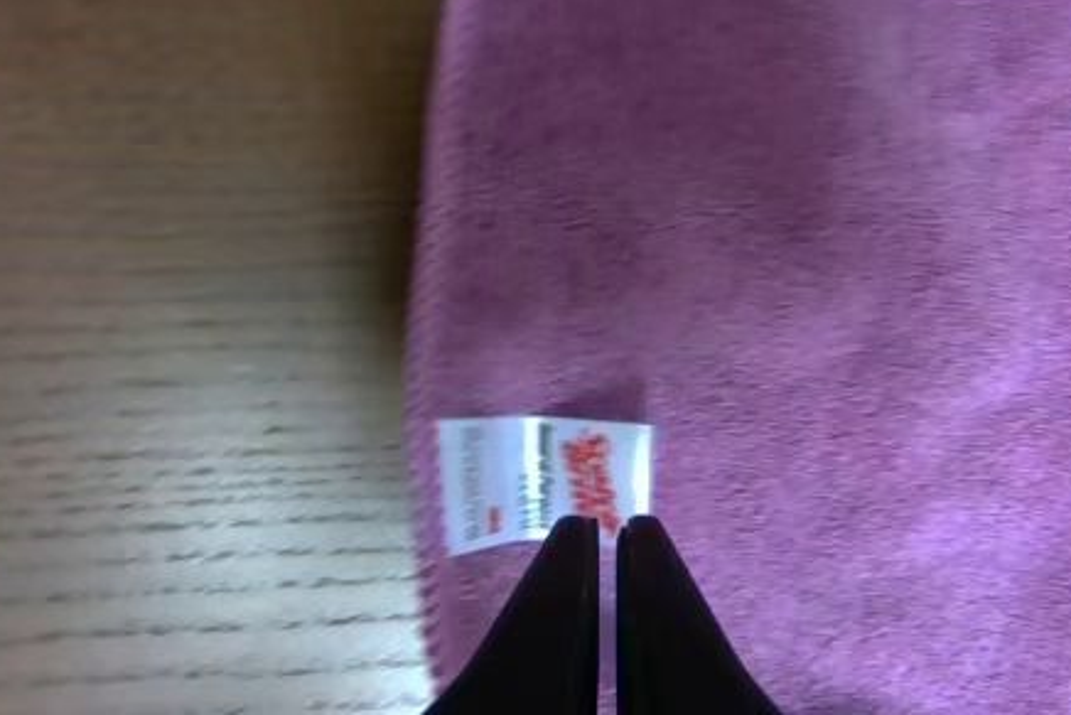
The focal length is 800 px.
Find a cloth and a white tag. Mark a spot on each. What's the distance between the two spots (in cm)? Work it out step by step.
Cloth: pixel (905, 210), depth ≈ 13.7 cm
White tag: pixel (534, 470), depth ≈ 12.7 cm
Gap across the image ≈ 7.6 cm
Depth gap = 13.7 - 12.7 = 1.0 cm
Distance = √(gap across the image² + depth gap²) = √(7.6² + 1.0²) = 7.7 cm
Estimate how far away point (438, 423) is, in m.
0.12
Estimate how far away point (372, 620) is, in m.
0.14
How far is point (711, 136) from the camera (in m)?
0.13
